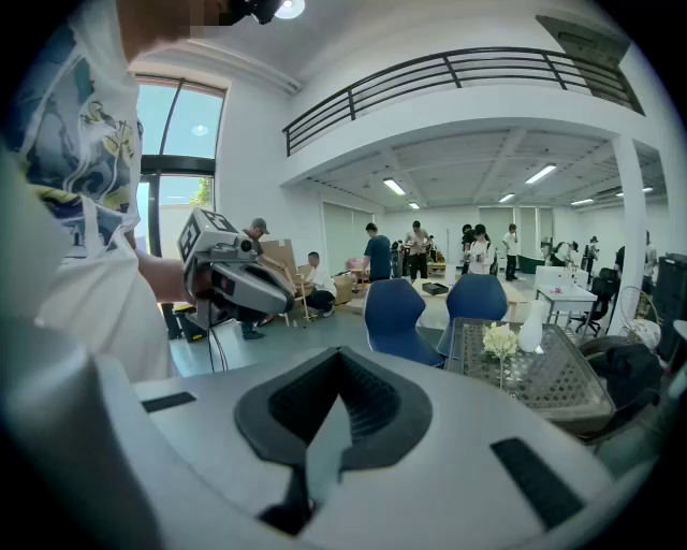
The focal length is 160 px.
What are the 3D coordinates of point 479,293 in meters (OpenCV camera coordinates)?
(0.968, 0.155, 0.942)

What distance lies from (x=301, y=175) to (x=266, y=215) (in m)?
0.980

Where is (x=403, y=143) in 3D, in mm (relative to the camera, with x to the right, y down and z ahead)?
(964, -2045, 2092)

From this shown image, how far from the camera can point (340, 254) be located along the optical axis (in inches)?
187.17

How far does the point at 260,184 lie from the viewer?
260.3 cm

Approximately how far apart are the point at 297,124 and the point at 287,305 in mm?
3963

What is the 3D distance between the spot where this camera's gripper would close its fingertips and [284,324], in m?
2.610

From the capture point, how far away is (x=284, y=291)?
177mm

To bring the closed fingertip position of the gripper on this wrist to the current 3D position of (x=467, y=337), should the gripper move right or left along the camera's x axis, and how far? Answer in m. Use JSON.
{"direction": "right", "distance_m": 0.590}

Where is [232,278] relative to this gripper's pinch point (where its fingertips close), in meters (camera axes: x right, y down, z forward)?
(-0.111, -0.046, 0.047)

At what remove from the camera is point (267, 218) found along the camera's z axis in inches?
112.13

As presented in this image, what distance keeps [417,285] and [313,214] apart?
9.183 feet

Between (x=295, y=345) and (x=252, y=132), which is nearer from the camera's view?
(x=295, y=345)

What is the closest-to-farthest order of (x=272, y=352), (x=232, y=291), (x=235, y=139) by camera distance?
(x=232, y=291), (x=272, y=352), (x=235, y=139)

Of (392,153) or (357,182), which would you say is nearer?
(392,153)

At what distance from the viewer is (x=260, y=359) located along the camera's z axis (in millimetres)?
1622

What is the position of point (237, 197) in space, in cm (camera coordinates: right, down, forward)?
(-178.4, -127.6, 234.0)

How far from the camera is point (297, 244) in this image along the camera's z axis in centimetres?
345.9

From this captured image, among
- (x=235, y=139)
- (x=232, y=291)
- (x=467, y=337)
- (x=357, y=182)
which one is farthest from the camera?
(x=357, y=182)

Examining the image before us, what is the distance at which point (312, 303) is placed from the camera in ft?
8.690

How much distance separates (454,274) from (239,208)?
137.70 inches

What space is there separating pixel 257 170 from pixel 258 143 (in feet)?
1.825

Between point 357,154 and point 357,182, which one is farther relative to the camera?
point 357,182

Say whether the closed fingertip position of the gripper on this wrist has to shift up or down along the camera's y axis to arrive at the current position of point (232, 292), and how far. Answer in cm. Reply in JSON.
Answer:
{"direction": "up", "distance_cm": 3.0}

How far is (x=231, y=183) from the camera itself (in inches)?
86.92

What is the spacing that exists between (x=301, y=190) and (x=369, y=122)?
2097mm

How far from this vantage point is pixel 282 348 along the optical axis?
6.041 feet
